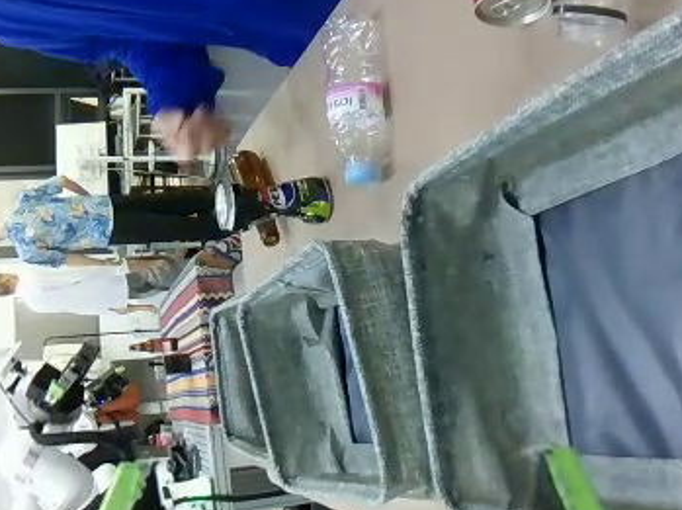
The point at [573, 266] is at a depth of 425 mm.
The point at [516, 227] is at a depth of 466 mm.
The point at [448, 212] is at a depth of 469 mm.
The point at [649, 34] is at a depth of 254 mm.
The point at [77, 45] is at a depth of 882 mm.
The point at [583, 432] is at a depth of 421 mm.
